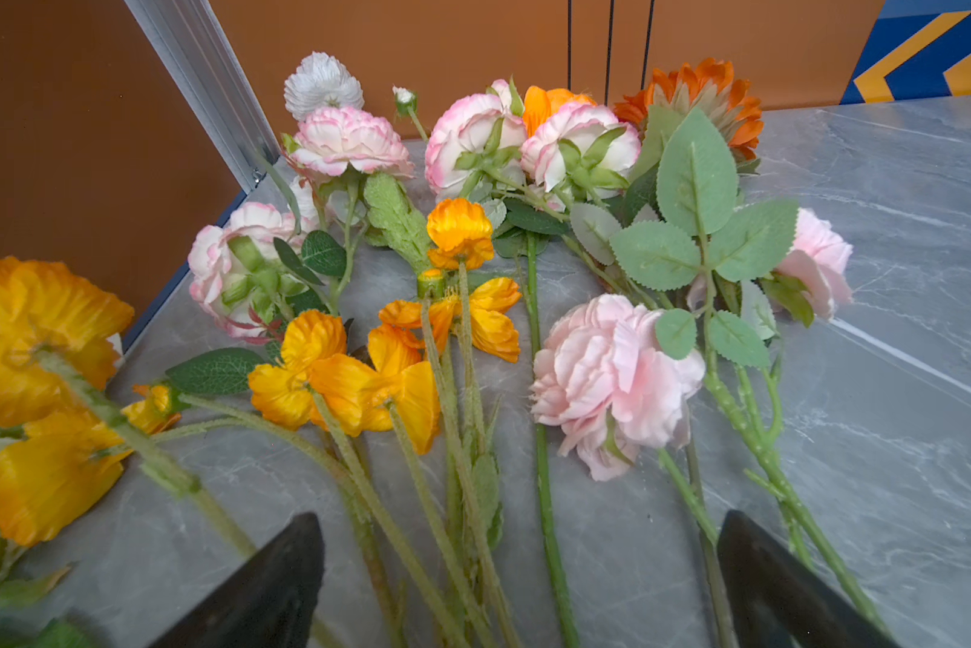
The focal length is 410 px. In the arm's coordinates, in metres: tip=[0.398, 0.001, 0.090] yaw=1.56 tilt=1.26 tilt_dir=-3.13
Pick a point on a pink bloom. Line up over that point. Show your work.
Pink bloom: pixel (603, 371)
Where the gripper would land: (533, 611)
Gap right in the picture ≈ 0.030 m
Gap up in the picture ≈ 0.058 m
Picture right, in the arm's axes = (cos(yaw), sin(yaw)) = (cos(1.56), sin(1.56)) = (0.011, 1.000)
Picture up, in the arm's axes = (-sin(yaw), cos(yaw)) = (-1.000, 0.011)
Move = gap right × picture right + gap up × picture up = 0.030 × (0.011, 1.000) + 0.058 × (-1.000, 0.011) = (-0.058, 0.031) m
New position = tip + move = (0.398, 0.001) + (-0.058, 0.031) = (0.340, 0.032) m
Distance to move = √((-0.058)² + 0.031²) = 0.066 m
Lined up to begin with (within 0.02 m)? 0.066 ≥ 0.02, so no
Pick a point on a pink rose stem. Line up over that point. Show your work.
Pink rose stem: pixel (546, 507)
Where the gripper would land: (533, 611)
Gap right in the picture ≈ 0.007 m
Gap up in the picture ≈ 0.031 m
Picture right, in the arm's axes = (cos(yaw), sin(yaw)) = (cos(1.56), sin(1.56)) = (0.011, 1.000)
Picture up, in the arm's axes = (-sin(yaw), cos(yaw)) = (-1.000, 0.011)
Move = gap right × picture right + gap up × picture up = 0.007 × (0.011, 1.000) + 0.031 × (-1.000, 0.011) = (-0.031, 0.007) m
New position = tip + move = (0.398, 0.001) + (-0.031, 0.007) = (0.367, 0.008) m
Distance to move = √((-0.031)² + 0.007²) = 0.032 m
Lined up to begin with (within 0.02 m)? 0.032 ≥ 0.02, so no
